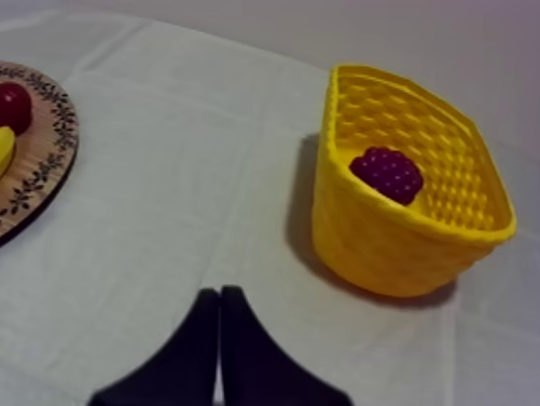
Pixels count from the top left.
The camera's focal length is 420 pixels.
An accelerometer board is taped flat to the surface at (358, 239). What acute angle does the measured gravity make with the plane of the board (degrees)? 4°
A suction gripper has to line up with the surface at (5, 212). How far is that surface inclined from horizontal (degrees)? 4°
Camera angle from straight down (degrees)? 47°
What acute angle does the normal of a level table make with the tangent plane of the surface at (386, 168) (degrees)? 72°
